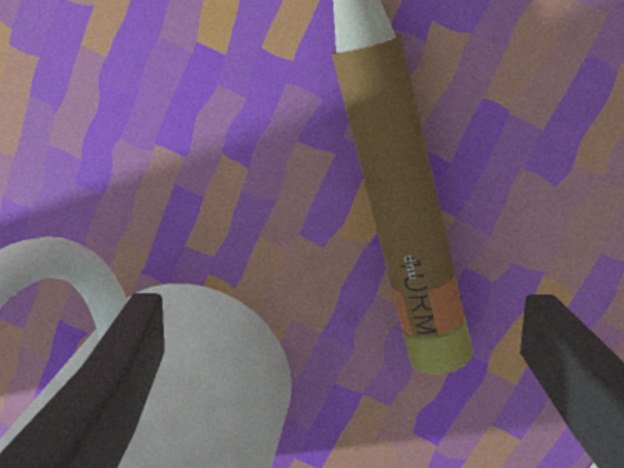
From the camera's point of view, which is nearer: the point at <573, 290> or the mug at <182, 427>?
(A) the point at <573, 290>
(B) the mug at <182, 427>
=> B
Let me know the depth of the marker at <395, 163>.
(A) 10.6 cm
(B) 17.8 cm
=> B
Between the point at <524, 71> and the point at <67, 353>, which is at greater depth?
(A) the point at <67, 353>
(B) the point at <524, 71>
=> A
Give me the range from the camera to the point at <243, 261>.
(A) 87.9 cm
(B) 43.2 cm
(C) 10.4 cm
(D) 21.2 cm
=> D
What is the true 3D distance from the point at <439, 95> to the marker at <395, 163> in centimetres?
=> 2.5 cm.
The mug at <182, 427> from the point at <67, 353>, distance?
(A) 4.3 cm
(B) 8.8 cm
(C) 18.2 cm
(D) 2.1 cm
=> B
